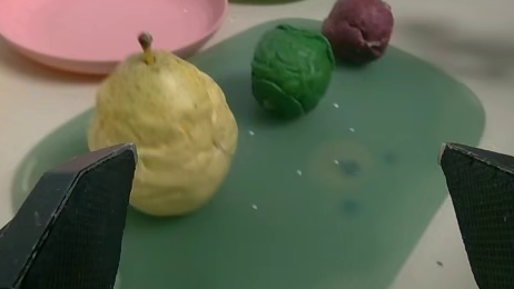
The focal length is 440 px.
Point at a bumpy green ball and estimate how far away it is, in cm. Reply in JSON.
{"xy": [294, 58], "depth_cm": 26.6}
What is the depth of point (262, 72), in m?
0.27
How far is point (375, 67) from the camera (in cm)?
35.5
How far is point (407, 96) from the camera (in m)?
0.33
